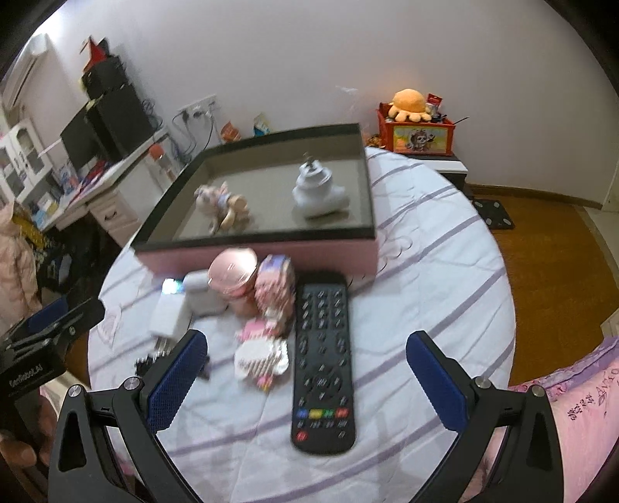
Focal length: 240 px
Check which of the black remote at column 323, row 360 and the point at column 390, row 155 is farther from the camera. The point at column 390, row 155.
Note to self: check how much farther the point at column 189, row 80 is from the camera than the point at column 435, row 223. Report lengths in cm. 61.0 centimetres.
Camera-to-point at column 131, row 301 range? Report lengths in cm. 26.0 centimetres.
I'd like the distance from the camera to the point at column 339, row 84. Report lengths in cm. 87.2 centimetres.
From the camera, how far is the point at column 472, row 267? Report lengths in cm. 19.4 centimetres.
what is distance of the point at column 422, row 411 to the camera
Report lengths in cm. 13.3 centimetres.
how far apart the black remote at column 323, row 360 and the point at column 472, row 267
Report lengths in cm. 16.8 centimetres.
